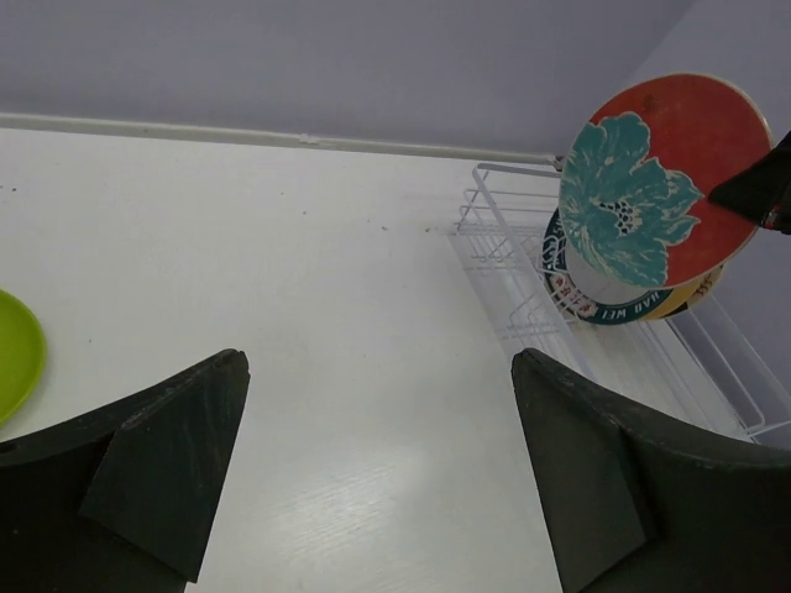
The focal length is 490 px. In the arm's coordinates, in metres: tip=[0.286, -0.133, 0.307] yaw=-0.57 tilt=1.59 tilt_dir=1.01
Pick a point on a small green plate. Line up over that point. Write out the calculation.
Small green plate: pixel (22, 346)
Going straight down, the gripper lands at: (243, 562)
Offset right in the image ≈ -0.198 m
Offset up in the image ≈ 0.132 m
Image right, in the arm's axes = (cos(yaw), sin(yaw)) = (cos(-0.57), sin(-0.57)) = (0.842, -0.540)
Image up, in the arm's axes = (-sin(yaw), cos(yaw)) = (0.540, 0.842)
Move = offset right × image right + offset up × image up = -0.198 × (0.842, -0.540) + 0.132 × (0.540, 0.842) = (-0.095, 0.218) m
Target = tip + move = (0.286, -0.133) + (-0.095, 0.218) = (0.191, 0.085) m
Distance to move = √((-0.095)² + 0.218²) = 0.238 m
Lined up already (within 0.02 m)? 0.238 ≥ 0.02, so no
